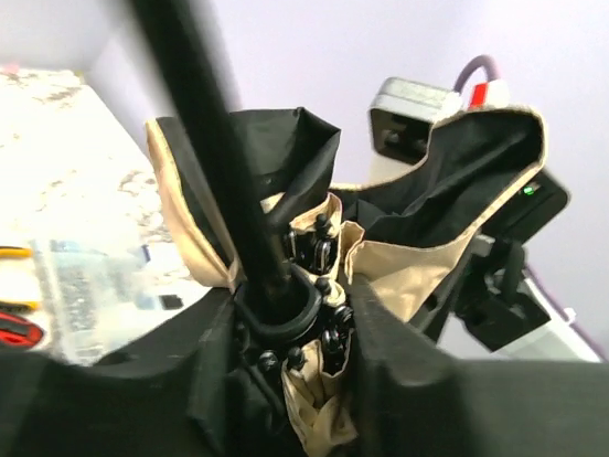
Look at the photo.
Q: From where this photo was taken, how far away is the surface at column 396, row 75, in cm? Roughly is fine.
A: 68cm
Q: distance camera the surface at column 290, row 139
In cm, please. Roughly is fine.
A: 14cm
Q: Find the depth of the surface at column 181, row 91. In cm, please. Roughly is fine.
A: 7cm
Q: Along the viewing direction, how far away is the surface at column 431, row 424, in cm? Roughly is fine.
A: 4cm
